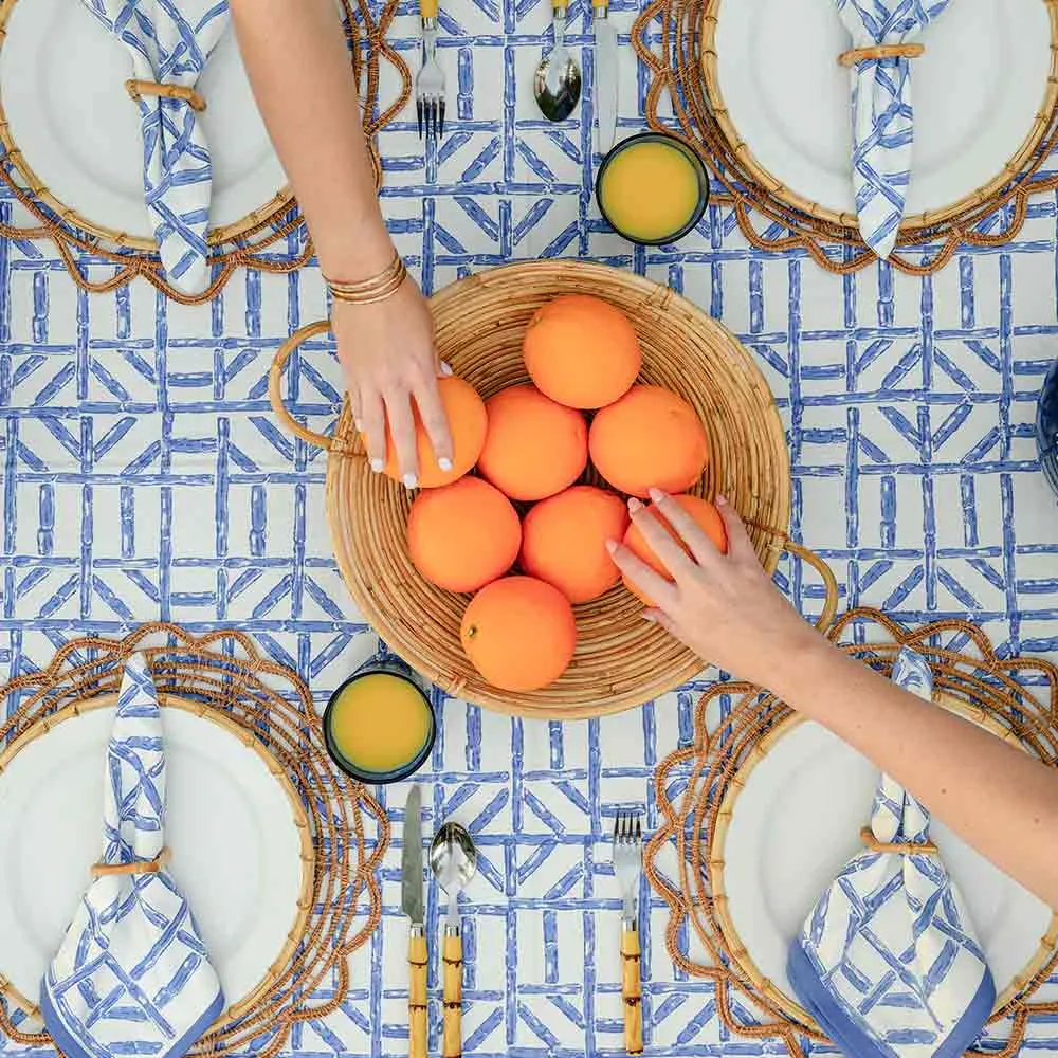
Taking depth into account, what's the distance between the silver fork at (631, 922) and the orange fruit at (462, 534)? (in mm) Roughly 350 millimeters
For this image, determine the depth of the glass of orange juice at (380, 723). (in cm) Roughly 122.4 centimeters
